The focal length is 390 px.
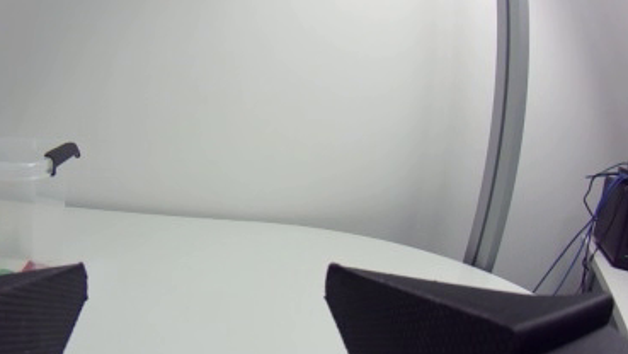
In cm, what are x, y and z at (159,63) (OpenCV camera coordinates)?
(-29.8, -22.7, 69.8)

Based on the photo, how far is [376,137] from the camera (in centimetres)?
85.6

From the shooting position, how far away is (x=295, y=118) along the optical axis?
79.7 cm

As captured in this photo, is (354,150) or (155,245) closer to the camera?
(155,245)

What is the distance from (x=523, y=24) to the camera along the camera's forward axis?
618mm

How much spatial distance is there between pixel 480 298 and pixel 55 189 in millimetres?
441

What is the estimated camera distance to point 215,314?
430mm

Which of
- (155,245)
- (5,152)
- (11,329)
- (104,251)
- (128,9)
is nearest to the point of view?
(11,329)

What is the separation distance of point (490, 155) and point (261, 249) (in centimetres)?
47.2

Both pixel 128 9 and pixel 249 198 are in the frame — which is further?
pixel 249 198

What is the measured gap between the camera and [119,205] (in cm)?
73.7

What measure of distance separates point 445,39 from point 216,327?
0.791 m

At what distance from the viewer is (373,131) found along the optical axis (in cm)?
85.1

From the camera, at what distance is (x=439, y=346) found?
7.0 cm

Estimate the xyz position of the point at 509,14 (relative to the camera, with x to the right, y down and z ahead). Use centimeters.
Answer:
(39.7, -29.9, 63.4)

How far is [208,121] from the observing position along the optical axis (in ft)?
2.461

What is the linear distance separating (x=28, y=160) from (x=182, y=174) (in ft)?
1.173

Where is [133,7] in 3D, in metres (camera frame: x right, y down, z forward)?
(-0.342, -0.344, 0.658)

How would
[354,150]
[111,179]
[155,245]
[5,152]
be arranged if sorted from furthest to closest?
1. [354,150]
2. [111,179]
3. [155,245]
4. [5,152]

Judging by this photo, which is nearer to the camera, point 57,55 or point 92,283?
point 92,283

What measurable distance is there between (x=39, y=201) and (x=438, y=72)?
32.98 inches

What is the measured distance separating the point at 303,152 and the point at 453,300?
2.468 feet

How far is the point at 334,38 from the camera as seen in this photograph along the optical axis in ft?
2.568
